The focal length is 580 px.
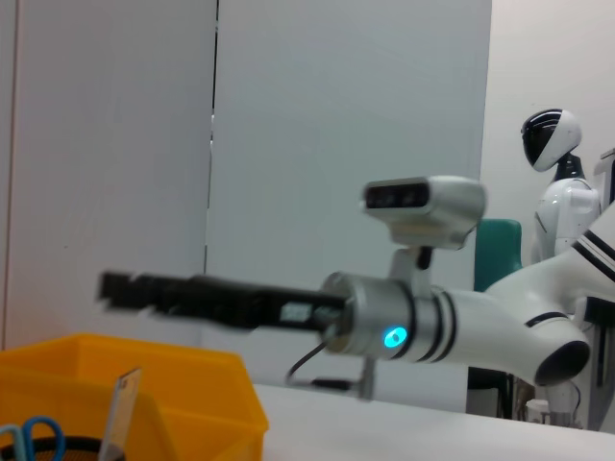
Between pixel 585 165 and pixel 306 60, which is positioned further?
pixel 585 165

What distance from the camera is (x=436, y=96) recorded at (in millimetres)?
807

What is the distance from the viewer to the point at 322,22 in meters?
0.838

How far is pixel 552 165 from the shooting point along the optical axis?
6.787 feet

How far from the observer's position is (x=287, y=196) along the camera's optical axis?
0.860 metres

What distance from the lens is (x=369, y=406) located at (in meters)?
0.799

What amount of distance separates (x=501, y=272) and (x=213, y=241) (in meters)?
1.219

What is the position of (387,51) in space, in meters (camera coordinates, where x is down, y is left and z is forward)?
(-0.253, -0.121, 0.819)

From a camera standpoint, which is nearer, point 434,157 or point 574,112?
point 434,157

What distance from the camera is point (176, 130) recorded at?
77.7 cm

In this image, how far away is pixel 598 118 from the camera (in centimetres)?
255.7

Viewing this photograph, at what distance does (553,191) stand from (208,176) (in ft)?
4.945

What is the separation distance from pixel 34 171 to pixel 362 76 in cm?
47.0

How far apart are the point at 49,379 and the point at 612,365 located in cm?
189.3

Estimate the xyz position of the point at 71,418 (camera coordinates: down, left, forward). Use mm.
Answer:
(140, 172, 445)

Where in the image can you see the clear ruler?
[120,408]

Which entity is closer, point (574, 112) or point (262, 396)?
point (262, 396)

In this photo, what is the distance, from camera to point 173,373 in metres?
0.558
